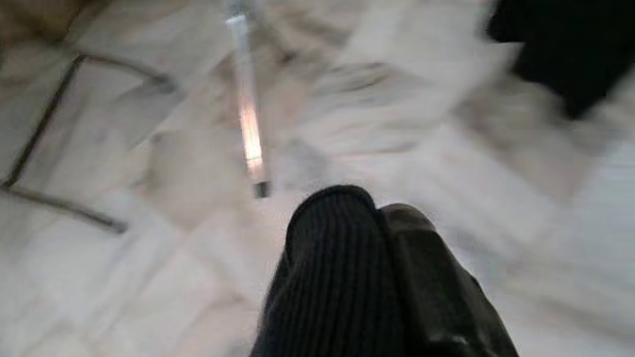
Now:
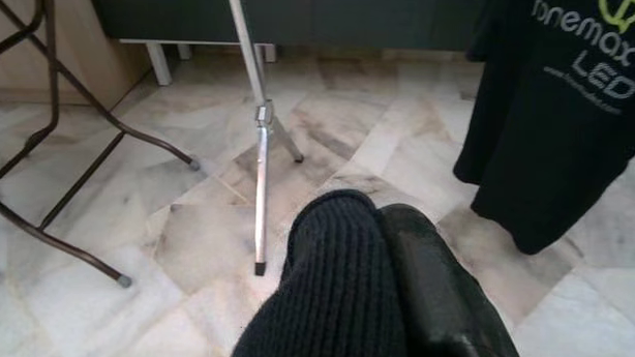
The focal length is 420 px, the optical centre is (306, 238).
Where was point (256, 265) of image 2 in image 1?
[257, 186]
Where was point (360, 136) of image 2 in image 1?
[354, 15]
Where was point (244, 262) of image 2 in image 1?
[243, 185]
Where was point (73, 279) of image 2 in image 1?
[64, 235]
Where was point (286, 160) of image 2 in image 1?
[272, 61]
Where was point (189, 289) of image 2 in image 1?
[189, 225]
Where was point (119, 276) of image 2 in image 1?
[111, 223]
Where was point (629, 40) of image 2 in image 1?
out of view
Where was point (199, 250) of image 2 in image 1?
[192, 181]
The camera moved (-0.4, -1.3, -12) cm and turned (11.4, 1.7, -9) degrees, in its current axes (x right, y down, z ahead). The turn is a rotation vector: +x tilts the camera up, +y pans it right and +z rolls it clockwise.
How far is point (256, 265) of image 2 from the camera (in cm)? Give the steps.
Same point in image 1: (257, 186)
Lens distortion: small
Without the rotation = (257, 186) rotated by (-11.4, -1.7, 9) degrees = (247, 262)
Shift in x = 247 - 256 = -9 px, too small to triangulate
Depth: about 101.9 cm
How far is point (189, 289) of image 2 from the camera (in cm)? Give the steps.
Same point in image 1: (189, 225)
Lens distortion: small
Without the rotation = (189, 225) rotated by (-11.4, -1.7, 9) degrees = (171, 289)
Shift in x = 171 - 189 = -18 px
Pixels from centre = 171 - 306 = -135 px
Depth = (focal length * move right - pixels from centre * move ahead) / shift = (420 * (-0.4) - (-135) * (-12)) / (-18) = (-168 - 1620) / (-18) = -1788 / (-18) = 99.3 cm
